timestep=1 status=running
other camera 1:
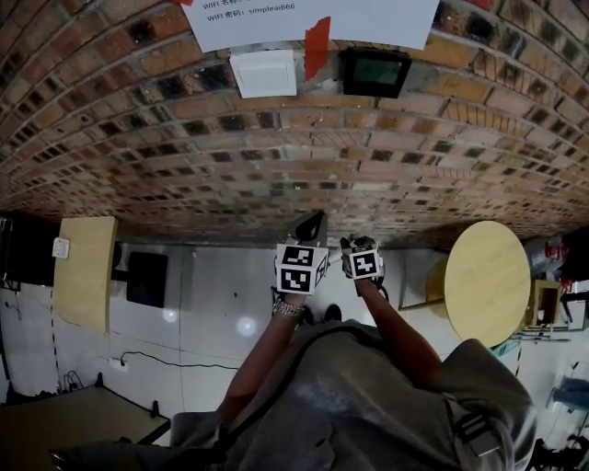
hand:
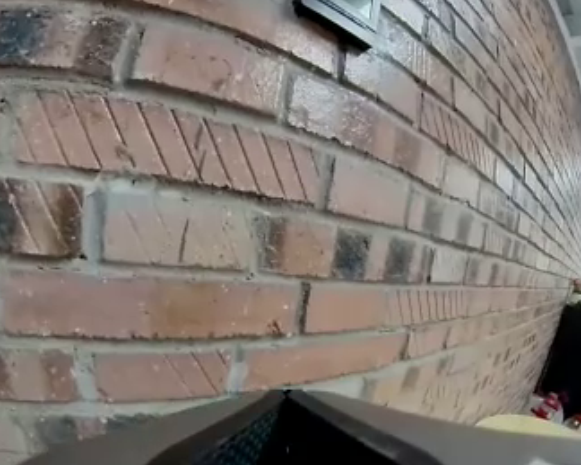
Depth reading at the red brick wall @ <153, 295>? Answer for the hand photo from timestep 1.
18.0 centimetres
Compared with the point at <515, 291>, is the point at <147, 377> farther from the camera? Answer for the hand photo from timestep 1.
no
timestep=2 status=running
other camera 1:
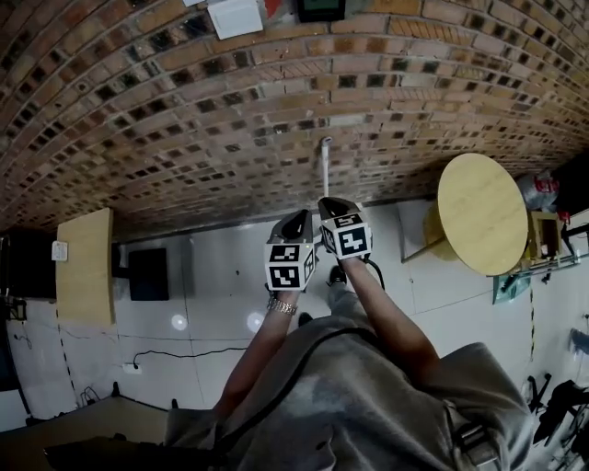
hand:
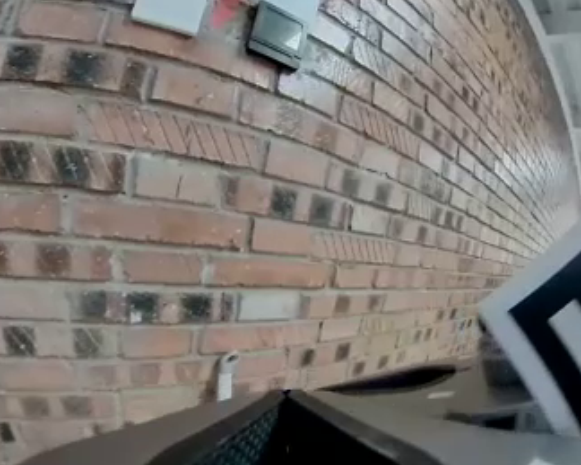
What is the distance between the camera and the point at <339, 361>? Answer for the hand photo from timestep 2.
57.9 centimetres
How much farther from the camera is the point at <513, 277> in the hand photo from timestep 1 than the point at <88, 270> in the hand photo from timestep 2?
26.2 centimetres
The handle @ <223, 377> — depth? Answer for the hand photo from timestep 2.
40.3 centimetres
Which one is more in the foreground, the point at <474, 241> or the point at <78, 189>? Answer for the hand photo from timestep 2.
the point at <78, 189>
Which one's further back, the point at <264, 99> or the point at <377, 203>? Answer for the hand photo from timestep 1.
the point at <377, 203>
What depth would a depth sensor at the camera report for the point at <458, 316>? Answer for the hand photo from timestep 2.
89.6 centimetres
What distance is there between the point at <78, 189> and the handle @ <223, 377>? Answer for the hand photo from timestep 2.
35.7 centimetres
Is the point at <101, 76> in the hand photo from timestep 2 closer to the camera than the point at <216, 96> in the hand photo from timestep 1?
no
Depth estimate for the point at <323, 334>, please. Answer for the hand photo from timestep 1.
26.4 centimetres
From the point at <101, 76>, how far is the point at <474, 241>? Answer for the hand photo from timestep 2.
106.1 centimetres
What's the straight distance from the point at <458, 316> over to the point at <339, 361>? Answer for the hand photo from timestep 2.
60.7 centimetres
